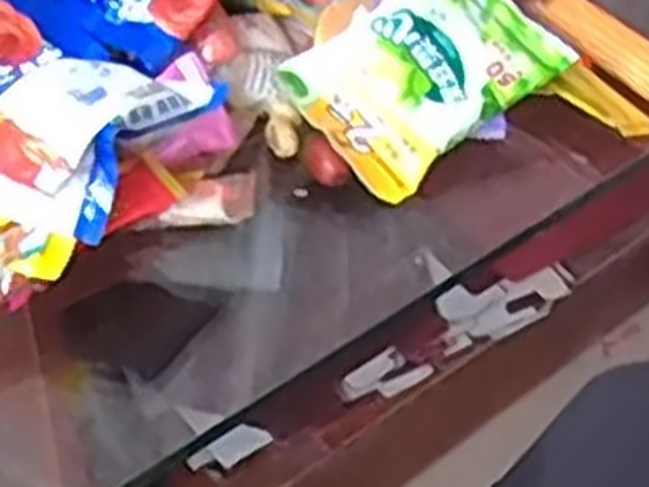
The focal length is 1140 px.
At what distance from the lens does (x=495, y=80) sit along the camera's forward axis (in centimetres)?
54.6

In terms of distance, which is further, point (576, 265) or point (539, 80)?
point (576, 265)

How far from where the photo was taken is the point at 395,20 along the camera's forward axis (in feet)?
1.784

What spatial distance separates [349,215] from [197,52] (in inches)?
4.11

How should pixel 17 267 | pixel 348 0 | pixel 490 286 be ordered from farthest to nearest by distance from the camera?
pixel 490 286
pixel 348 0
pixel 17 267

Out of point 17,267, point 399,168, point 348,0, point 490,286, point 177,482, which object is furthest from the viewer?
point 490,286

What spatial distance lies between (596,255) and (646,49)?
47.1 cm

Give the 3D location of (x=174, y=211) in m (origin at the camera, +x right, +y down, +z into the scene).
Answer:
(-0.065, -0.014, 0.493)

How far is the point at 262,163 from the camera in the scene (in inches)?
21.73

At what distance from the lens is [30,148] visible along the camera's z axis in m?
0.432

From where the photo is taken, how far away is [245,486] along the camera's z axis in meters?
0.843

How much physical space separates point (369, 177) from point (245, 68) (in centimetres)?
8.4

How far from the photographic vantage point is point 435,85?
538 mm

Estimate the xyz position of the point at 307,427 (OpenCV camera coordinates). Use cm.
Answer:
(-1.3, 13.8, 86.6)

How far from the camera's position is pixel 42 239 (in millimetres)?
436

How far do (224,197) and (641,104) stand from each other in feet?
0.761

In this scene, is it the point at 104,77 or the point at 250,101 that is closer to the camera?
the point at 104,77

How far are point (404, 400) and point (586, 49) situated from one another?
39.2 cm

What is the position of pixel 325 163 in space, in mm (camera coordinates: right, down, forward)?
(0, -37, 520)

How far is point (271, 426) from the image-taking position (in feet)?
2.801

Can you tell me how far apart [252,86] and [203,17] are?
0.045 metres

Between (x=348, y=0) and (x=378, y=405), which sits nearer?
(x=348, y=0)

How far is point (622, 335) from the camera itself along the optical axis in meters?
1.130
